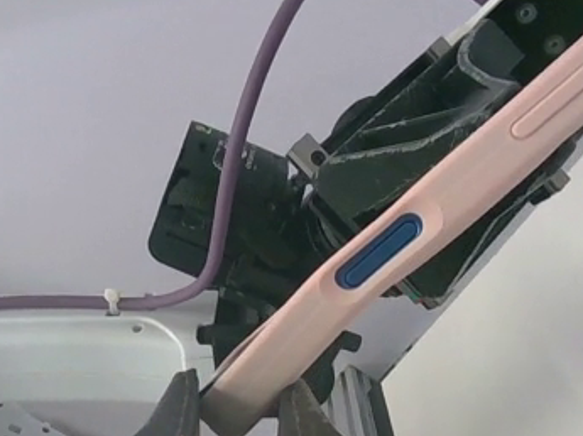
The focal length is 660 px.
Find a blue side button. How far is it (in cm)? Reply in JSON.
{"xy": [406, 227], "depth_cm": 12.5}
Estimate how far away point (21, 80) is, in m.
0.622
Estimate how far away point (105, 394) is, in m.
0.374
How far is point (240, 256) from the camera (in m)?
0.332
